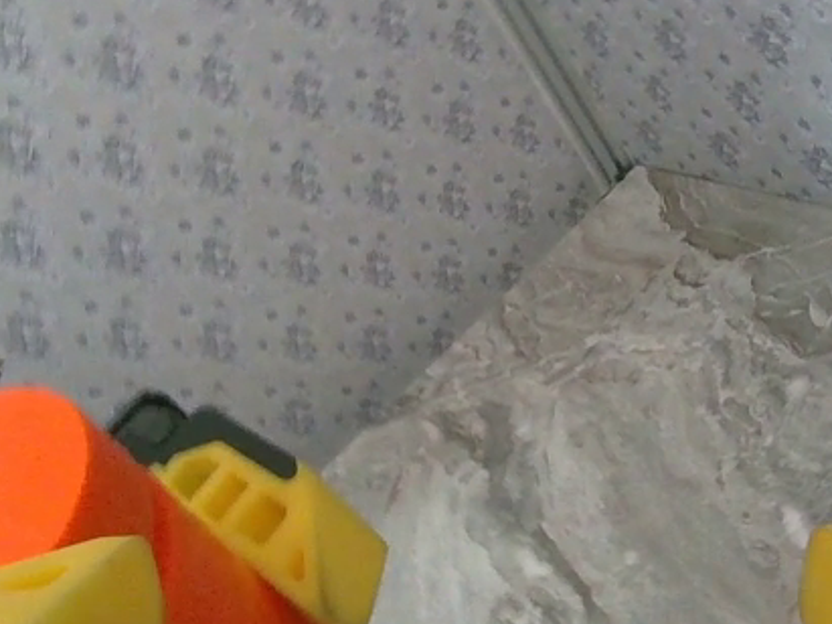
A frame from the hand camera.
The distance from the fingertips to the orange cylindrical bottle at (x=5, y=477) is 3in.
